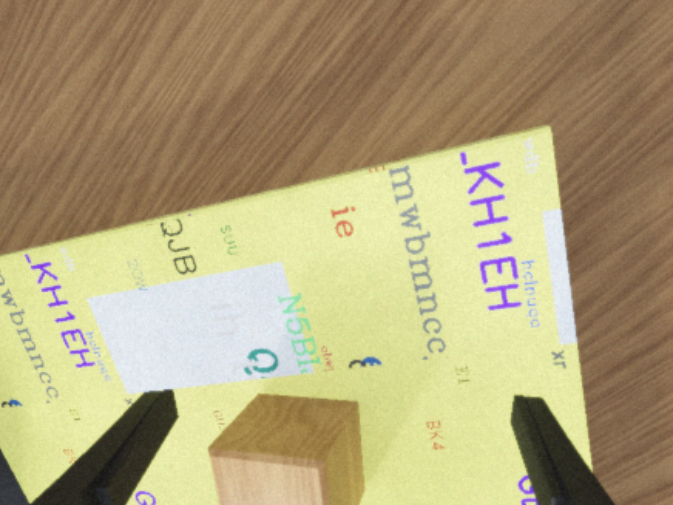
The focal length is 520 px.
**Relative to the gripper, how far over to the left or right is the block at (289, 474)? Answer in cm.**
left 1.3 centimetres

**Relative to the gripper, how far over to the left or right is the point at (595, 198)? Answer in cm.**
right 6.4 centimetres

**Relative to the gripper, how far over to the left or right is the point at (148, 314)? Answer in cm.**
left 6.1 centimetres

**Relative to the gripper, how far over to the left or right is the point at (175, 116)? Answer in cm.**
left 5.3 centimetres

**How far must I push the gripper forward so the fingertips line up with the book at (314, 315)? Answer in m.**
about 0.026 metres

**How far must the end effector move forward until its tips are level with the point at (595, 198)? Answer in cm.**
about 3.5 centimetres

